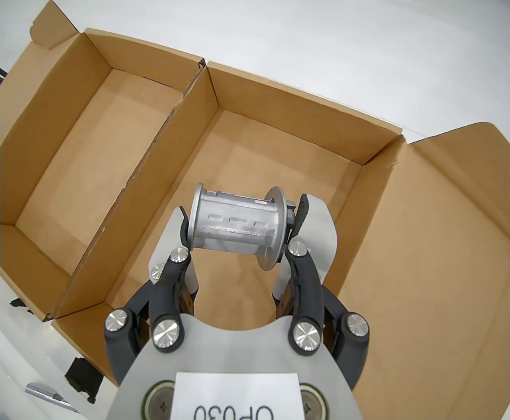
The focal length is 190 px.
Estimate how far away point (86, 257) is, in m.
0.188
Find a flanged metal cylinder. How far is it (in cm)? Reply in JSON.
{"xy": [229, 222], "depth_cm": 10.9}
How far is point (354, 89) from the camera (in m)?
0.250
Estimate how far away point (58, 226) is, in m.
0.263
